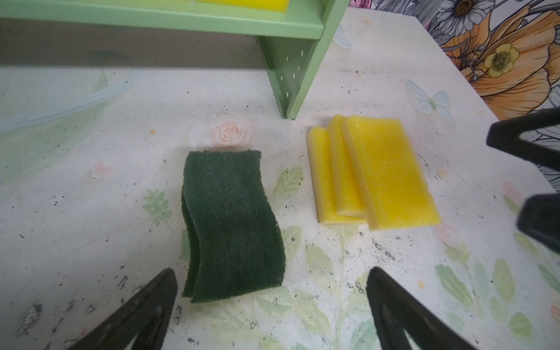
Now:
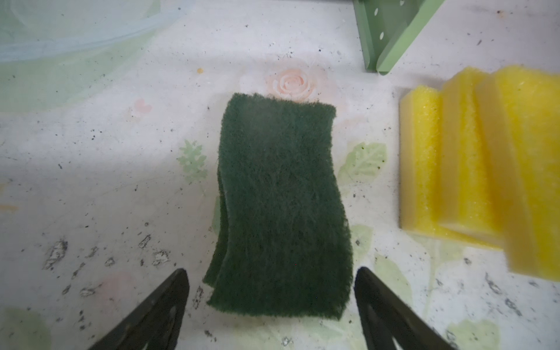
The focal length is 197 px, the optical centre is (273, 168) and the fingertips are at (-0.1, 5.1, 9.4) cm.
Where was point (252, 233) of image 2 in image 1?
[217, 245]
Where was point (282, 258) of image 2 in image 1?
[239, 256]
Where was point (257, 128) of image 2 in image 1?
[210, 173]
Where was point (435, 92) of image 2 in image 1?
[323, 129]
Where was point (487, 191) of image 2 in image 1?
[354, 188]
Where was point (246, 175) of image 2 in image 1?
[206, 207]
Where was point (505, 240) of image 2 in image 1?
[366, 214]
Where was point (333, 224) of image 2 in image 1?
[269, 226]
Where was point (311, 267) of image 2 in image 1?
[259, 257]
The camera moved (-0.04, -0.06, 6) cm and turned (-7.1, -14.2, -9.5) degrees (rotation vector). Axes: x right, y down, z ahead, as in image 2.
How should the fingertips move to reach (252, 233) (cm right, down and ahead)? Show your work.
Match in image 1: (217, 245)
Lens distortion: small, but non-square pixels can throw off triangulation
Estimated depth ≈ 9.9 cm
Right of the camera ≈ -1.0 cm
Down from the camera ≈ 3.1 cm
From the fingertips = (right, down, depth) − fingertips = (-1.0, 3.1, 9.9) − (-0.1, 5.1, 9.4) = (-0.9, -2.0, 0.5) cm
If I closed now, would that point be between the fingertips? maybe
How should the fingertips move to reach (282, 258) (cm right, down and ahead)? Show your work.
Match in image 1: (239, 256)
Lens distortion: small
With the camera's turn undone = (239, 256) rotated by (7.1, 14.2, 9.5) degrees = (277, 224)
Disparity in y = 224 − 258 = -34 px
Pixels from centre = 224 − 168 = 56 px
Depth = (focal length × move down − pixels from centre × move ahead) ÷ disparity = (197 × (-0.06) − 56 × 6) ÷ (-34) = (-11.82 − 336) ÷ (-34) = -347.82 ÷ (-34) = 10.2 cm
Right of the camera ≈ 0.5 cm
Down from the camera ≈ 4.3 cm
From the fingertips = (right, down, depth) − fingertips = (0.5, 4.3, 10.2) − (-0.1, 5.1, 9.4) = (0.6, -0.8, 0.8) cm
If I closed now, would that point be between the fingertips? maybe
